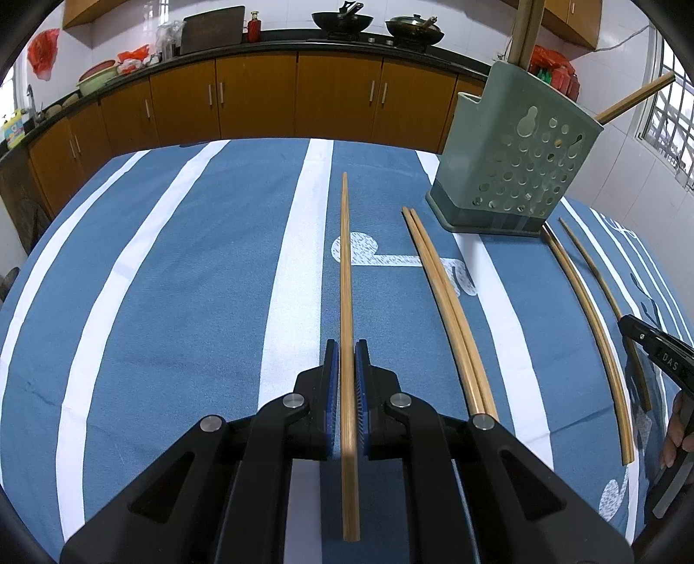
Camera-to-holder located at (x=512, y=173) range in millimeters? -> 163 millimeters.
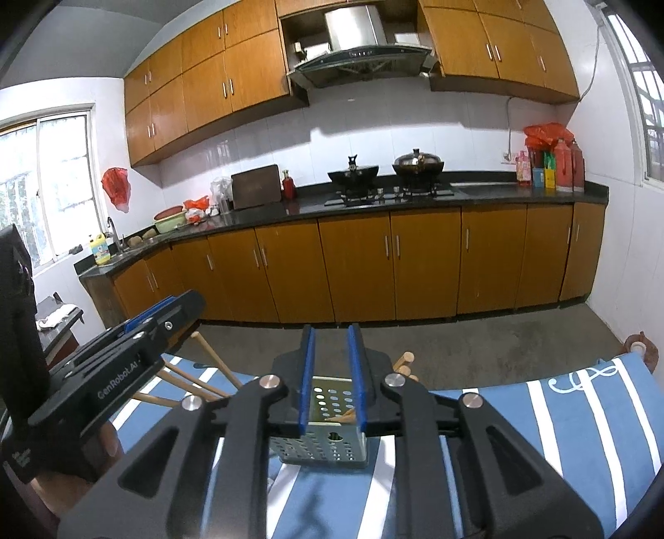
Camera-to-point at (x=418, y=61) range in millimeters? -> 1063 millimeters.
